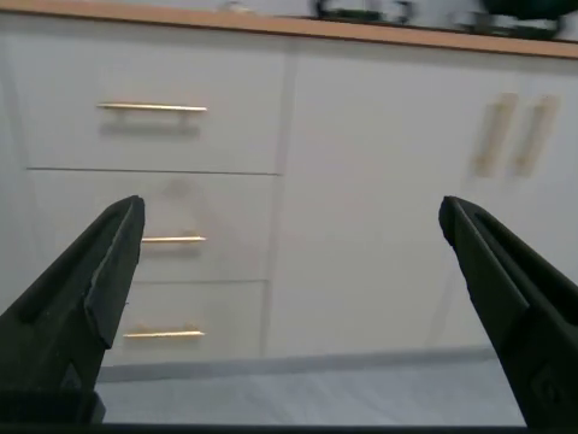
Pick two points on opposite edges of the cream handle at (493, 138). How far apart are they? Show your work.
Actual span ≈ 16.1 cm
Endpoints: (481, 175), (508, 93)
Span in pixels = √((508 − 481)² + (175 − 93)²) = 86 px
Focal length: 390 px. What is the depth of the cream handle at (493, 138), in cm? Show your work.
Depth = focal length × actual span ÷ span in pixels = 390 × 16.1 ÷ 86 = 73.0 cm
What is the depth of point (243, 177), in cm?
70.1
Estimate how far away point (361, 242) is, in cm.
82.5
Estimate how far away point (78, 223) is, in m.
0.687
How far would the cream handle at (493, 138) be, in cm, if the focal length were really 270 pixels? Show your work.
Depth = focal length × actual span ÷ span in pixels = 270 × 16.1 ÷ 86 = 50.5 cm
